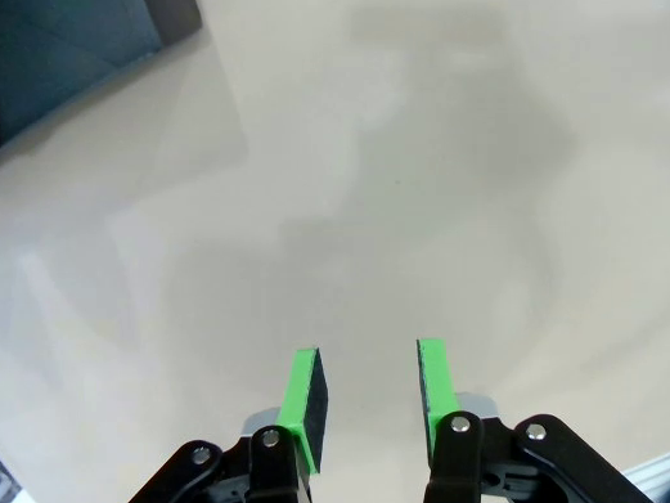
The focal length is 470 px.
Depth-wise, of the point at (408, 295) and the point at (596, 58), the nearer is the point at (596, 58).
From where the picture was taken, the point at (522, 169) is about 24.6cm away.
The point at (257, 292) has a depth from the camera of 29.4cm.
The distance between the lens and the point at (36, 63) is 19.1cm.
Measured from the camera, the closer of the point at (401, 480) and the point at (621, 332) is the point at (621, 332).
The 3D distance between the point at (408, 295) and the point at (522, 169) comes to 10.2cm.
